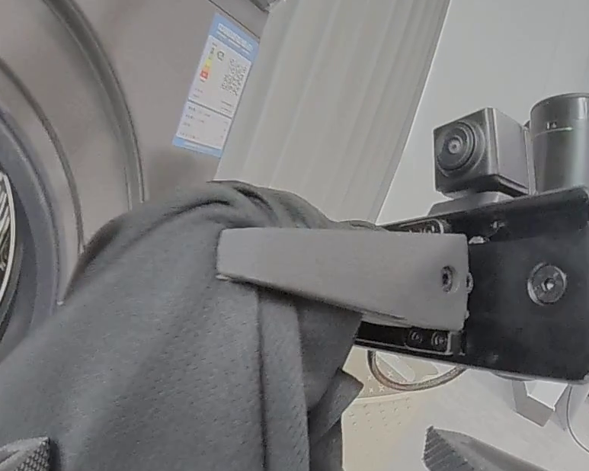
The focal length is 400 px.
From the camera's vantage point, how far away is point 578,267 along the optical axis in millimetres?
91

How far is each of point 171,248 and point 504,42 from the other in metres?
2.783

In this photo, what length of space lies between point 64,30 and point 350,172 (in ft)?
5.631

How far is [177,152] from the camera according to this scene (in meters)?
0.302

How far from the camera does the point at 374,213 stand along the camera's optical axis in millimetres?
2481

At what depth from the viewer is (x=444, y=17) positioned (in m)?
2.320

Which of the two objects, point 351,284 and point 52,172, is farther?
point 52,172

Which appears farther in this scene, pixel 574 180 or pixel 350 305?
pixel 574 180

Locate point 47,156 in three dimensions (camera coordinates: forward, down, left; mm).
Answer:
(216, -51, 153)

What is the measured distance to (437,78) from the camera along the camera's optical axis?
93.79 inches

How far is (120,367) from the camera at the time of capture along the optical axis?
0.082 meters

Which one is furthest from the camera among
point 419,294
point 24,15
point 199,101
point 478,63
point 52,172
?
point 478,63

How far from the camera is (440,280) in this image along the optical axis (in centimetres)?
10.7

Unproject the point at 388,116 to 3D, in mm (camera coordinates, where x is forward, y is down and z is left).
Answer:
(2018, -614, -497)

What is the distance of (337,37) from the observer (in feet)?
4.151

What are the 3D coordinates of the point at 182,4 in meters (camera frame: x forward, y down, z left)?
(0.245, -0.162, 0.073)

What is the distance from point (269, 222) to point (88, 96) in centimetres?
18.8

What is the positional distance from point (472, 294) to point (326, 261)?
0.170 feet

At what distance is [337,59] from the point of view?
1325 millimetres

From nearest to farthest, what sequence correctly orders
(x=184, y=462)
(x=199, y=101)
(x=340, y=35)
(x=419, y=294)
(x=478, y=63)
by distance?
(x=184, y=462) < (x=419, y=294) < (x=199, y=101) < (x=340, y=35) < (x=478, y=63)

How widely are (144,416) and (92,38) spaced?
0.220 m

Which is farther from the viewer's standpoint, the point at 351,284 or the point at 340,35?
the point at 340,35

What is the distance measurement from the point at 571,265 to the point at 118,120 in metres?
0.258
